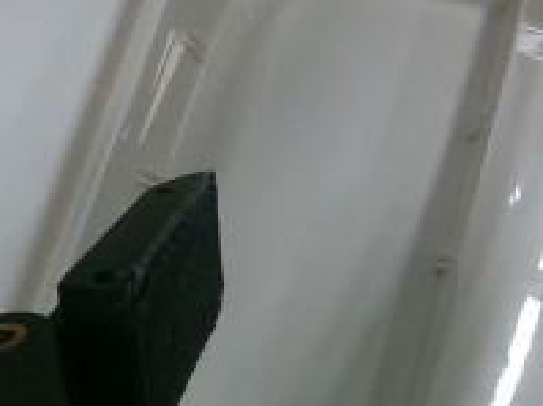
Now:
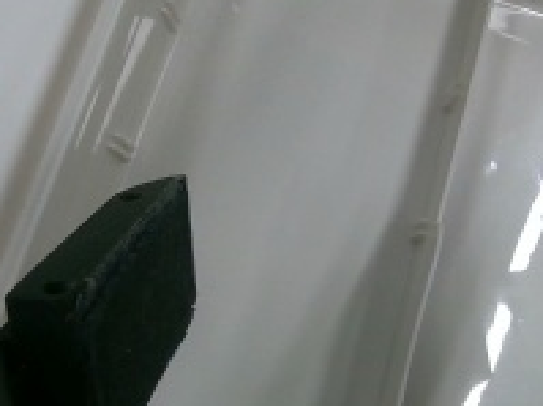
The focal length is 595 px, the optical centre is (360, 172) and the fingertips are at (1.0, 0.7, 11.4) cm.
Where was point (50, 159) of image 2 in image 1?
[93, 168]
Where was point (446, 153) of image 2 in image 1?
[470, 182]
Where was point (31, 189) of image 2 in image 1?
[76, 191]
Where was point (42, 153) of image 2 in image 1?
[85, 162]
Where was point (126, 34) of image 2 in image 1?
[160, 55]
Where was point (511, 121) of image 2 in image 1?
[536, 145]
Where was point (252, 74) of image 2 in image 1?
[278, 98]
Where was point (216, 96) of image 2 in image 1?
[244, 118]
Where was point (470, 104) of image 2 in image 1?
[497, 124]
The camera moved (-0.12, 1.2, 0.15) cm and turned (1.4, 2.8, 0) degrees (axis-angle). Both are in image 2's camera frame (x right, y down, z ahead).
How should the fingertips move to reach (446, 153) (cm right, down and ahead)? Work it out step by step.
In image 1: (470, 182)
Lens distortion: small
Without the rotation = (470, 182) rotated by (-1.4, -2.8, 0) degrees = (440, 196)
Shift in y = 196 - 153 = 43 px
Pixels from centre = 196 - 172 = 24 px
Depth = (focal length * move down - pixels from centre * move ahead) / shift = (595 * 1.2 - 24 * 0.15) / 43 = (714 - 3.6) / 43 = 710.4 / 43 = 16.5 cm
Right of the camera = (x - centre x) * depth / focal length = (446 - 360) * 16.5 / 595 = 2.4 cm
Down from the camera = (y - centre y) * depth / focal length = (153 - 172) * 16.5 / 595 = -0.5 cm
From the fingertips = (right, down, depth) - fingertips = (2.4, -0.5, 16.5) - (1.0, 0.7, 11.4) = (1.4, -1.2, 5.1) cm
Would closing now pinch that exact spot? no
